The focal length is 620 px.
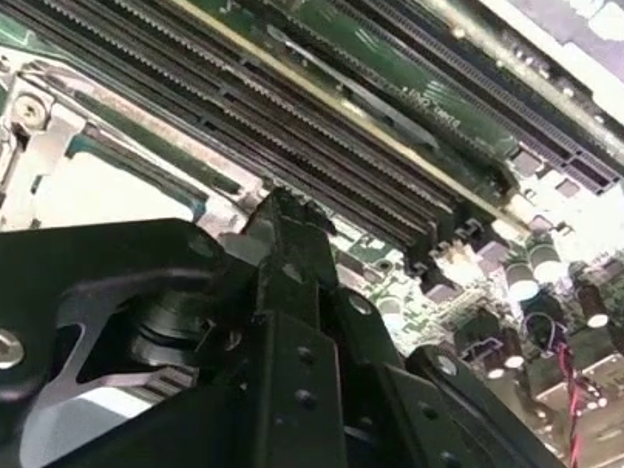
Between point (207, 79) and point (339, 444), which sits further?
point (207, 79)

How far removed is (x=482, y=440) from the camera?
0.105 meters

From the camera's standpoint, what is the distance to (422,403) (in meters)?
0.094

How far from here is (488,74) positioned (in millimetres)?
145

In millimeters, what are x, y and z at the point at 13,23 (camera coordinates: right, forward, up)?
(-76, 151, 54)

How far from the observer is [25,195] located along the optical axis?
0.177 meters

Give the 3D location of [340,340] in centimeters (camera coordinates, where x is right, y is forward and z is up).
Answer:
(0.5, 11.4, -2.0)

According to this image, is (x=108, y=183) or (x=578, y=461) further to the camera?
(x=578, y=461)

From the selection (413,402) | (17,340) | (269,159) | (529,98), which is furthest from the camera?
(269,159)

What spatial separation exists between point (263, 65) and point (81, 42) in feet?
0.152

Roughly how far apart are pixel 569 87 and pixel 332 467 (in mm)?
56

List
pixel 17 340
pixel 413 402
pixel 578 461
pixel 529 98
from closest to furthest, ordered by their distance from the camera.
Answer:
pixel 17 340, pixel 413 402, pixel 529 98, pixel 578 461

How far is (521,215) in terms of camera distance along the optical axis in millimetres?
157

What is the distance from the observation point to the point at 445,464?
0.082 metres

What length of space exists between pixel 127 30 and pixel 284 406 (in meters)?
0.109

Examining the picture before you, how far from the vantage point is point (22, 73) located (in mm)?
156

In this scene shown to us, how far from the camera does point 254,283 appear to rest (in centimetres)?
12.0

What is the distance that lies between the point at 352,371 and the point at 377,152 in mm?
78

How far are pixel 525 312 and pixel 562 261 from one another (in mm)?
21

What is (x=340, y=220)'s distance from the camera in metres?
0.181

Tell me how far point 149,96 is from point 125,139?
15 mm

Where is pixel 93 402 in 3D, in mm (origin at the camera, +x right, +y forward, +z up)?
(-91, 245, -70)

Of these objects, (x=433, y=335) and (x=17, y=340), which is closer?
(x=17, y=340)
